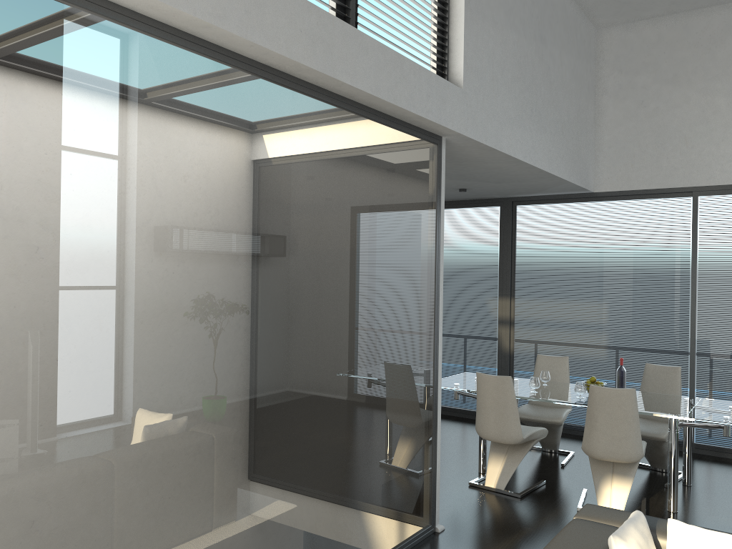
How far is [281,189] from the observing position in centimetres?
300

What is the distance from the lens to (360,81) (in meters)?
3.26

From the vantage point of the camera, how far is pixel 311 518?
3223 mm

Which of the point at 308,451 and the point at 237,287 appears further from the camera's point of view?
the point at 308,451

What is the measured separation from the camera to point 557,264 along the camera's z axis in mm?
7247

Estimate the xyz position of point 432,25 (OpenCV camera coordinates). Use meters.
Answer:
(0.44, -1.66, 4.23)

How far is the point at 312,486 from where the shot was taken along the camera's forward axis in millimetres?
3225

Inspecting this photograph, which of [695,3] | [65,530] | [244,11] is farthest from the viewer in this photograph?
[695,3]

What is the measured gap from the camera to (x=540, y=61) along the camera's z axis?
18.0ft

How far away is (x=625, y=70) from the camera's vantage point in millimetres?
6830

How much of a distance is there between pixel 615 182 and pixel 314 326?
192 inches

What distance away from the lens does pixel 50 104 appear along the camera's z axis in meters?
2.07

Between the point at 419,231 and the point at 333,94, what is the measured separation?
3.77ft

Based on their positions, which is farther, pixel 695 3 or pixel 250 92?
pixel 695 3

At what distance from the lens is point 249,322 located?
9.31 ft

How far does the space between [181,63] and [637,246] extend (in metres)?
5.62

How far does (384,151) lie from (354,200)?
44 cm

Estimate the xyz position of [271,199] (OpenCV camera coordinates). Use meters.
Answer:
(-0.44, -0.35, 2.95)

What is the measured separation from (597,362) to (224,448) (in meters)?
5.30

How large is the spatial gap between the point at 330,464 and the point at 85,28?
232 centimetres

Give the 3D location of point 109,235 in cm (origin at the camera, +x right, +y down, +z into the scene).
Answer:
(-91, -14, 226)

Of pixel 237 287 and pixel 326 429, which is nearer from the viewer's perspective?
pixel 237 287

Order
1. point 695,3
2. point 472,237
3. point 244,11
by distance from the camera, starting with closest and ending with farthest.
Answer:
1. point 244,11
2. point 695,3
3. point 472,237
